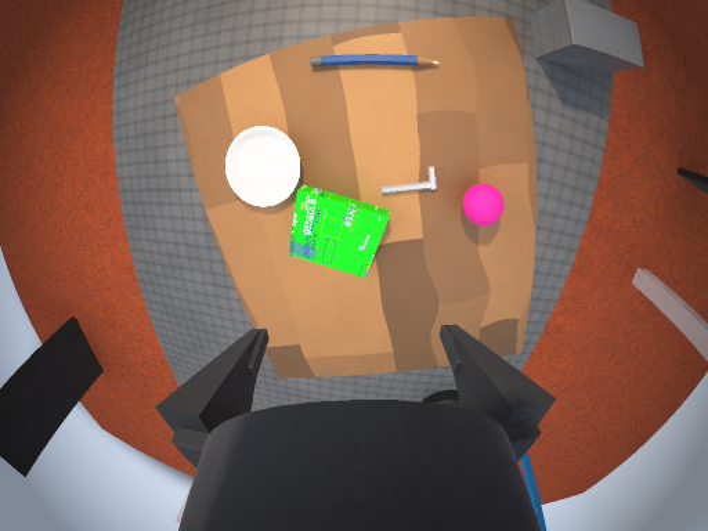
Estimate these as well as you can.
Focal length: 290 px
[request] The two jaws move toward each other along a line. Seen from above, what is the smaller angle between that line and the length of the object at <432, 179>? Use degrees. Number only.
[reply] 8
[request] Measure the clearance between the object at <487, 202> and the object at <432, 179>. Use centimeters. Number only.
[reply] 2.7
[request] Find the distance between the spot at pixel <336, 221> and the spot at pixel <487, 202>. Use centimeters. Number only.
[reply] 14.0
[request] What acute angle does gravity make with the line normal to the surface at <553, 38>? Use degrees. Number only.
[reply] 90
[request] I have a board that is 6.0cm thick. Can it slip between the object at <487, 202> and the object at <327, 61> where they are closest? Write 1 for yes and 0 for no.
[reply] 1
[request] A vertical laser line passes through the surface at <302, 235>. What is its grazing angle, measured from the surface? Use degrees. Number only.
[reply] 74
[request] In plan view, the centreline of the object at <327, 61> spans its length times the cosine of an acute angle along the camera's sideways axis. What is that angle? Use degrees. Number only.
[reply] 0
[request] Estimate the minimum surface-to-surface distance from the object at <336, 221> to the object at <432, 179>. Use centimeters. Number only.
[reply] 1.5
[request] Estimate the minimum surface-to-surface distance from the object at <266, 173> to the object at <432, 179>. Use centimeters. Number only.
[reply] 7.8
